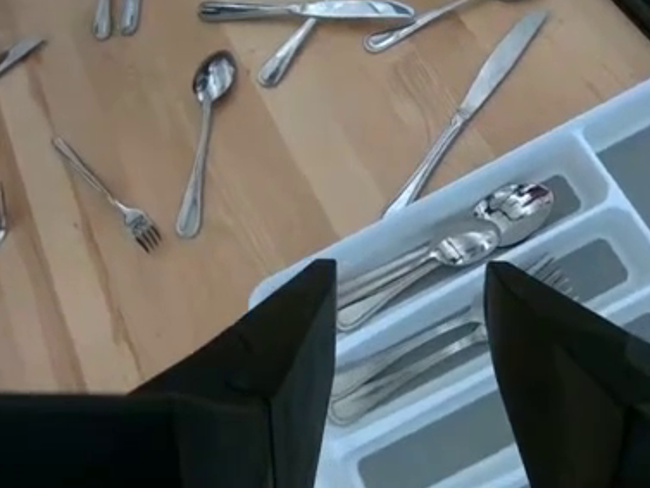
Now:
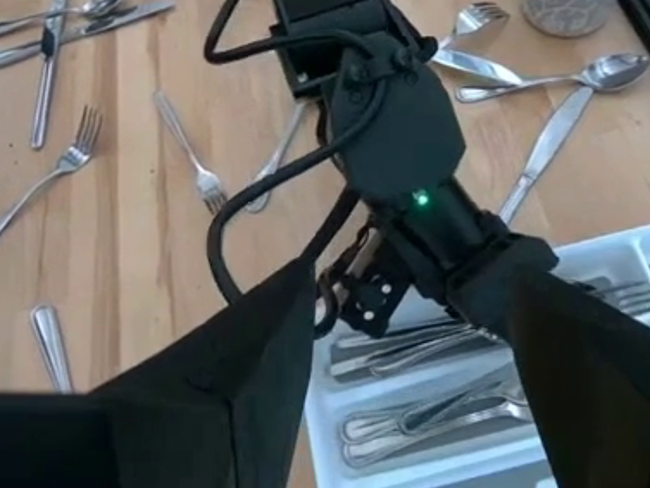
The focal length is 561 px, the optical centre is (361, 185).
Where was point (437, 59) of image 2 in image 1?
[332, 14]
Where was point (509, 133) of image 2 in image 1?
[431, 72]
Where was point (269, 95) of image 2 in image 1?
[173, 109]
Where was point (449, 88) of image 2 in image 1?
[355, 41]
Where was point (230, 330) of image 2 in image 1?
on the gripper
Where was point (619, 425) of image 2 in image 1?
on the gripper
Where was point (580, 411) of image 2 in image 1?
on the gripper
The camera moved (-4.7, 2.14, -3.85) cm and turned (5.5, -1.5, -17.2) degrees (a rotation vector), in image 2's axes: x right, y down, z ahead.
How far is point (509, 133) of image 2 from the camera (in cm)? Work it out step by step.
Match in image 1: (431, 72)
Lens distortion: small
Without the rotation = (431, 72) rotated by (-5.5, 1.5, 17.2) degrees = (467, 154)
Disparity in x = 467 - 509 = -42 px
Pixels from centre = 467 - 361 = 106 px
Depth = (focal length * move right - pixels from centre * move ahead) / disparity = (561 * (-4.7) - 106 * (-3.85)) / (-42) = (-2636.7 - (-408.1)) / (-42) = -2228.6 / (-42) = 53.1 cm
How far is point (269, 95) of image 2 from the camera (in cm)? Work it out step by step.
Match in image 1: (173, 109)
Lens distortion: small
Without the rotation = (173, 109) rotated by (-5.5, 1.5, 17.2) degrees = (213, 114)
Disparity in x = 213 - 269 = -56 px
Pixels from centre = 213 - 361 = -148 px
Depth = (focal length * move right - pixels from centre * move ahead) / disparity = (561 * (-4.7) - (-148) * (-3.85)) / (-56) = (-2636.7 - 569.8) / (-56) = -3206.5 / (-56) = 57.3 cm
